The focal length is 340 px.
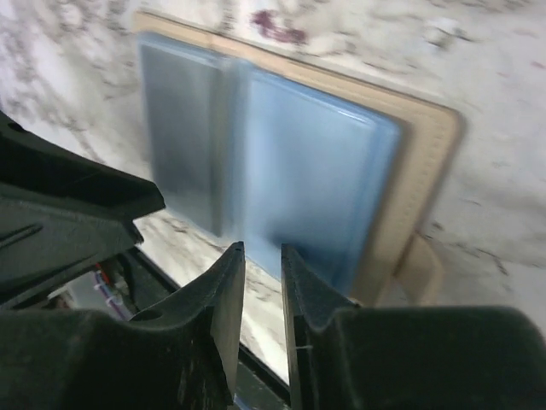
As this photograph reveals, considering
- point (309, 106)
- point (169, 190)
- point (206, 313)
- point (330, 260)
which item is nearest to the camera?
point (206, 313)

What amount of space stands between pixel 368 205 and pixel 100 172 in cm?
13.1

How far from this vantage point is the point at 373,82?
10.1cm

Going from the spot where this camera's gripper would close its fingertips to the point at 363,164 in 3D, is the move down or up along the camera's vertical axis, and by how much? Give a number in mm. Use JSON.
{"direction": "up", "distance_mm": 33}

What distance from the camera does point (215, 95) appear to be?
136 mm

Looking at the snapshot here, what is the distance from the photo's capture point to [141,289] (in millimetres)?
370

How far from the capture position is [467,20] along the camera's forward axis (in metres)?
0.08

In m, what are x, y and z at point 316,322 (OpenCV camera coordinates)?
(0.008, 0.022, 0.064)

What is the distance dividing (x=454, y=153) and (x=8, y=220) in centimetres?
16.0

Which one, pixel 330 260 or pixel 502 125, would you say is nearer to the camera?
pixel 502 125

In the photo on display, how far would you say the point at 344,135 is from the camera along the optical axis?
4.14 inches

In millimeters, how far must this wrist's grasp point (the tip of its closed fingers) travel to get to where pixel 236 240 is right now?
30

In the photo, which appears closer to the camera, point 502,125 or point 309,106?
point 502,125

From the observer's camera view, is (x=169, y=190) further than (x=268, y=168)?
Yes

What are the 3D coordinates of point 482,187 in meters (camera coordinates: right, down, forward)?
(0.057, -0.006, 0.092)

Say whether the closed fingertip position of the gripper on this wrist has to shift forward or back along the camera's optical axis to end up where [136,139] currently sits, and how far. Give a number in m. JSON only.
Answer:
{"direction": "forward", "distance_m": 0.077}

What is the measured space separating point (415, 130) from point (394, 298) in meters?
0.07

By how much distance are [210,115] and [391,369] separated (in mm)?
130

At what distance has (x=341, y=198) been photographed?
0.380 feet

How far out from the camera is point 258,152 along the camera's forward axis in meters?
0.14

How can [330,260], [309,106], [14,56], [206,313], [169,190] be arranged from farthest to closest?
1. [14,56]
2. [169,190]
3. [330,260]
4. [309,106]
5. [206,313]

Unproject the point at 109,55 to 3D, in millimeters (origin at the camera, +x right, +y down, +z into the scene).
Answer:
(-103, -94, 204)

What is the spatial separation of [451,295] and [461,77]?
69 millimetres

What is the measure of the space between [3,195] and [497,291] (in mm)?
175

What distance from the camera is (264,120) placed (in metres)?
0.13

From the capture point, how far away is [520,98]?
0.08m

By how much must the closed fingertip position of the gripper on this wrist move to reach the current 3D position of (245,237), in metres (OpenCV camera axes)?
(-0.009, -0.004, 0.020)
